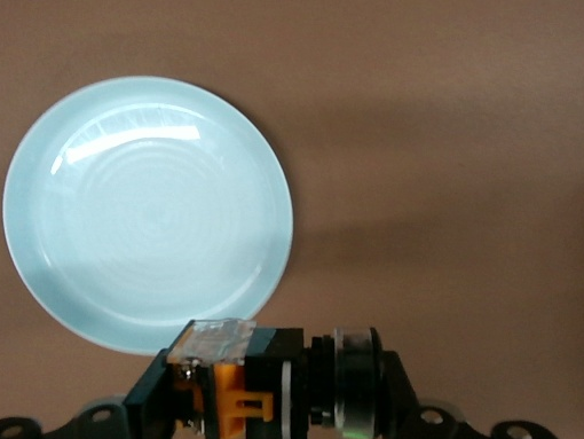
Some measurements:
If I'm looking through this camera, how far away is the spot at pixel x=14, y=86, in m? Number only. 0.288
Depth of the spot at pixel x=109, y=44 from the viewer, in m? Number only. 0.288
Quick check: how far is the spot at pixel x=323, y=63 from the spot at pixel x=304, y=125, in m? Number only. 0.044
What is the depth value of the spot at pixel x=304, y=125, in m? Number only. 0.307
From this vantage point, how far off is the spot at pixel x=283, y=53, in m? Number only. 0.297
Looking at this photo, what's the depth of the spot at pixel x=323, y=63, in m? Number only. 0.300
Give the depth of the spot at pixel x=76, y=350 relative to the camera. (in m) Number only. 0.325
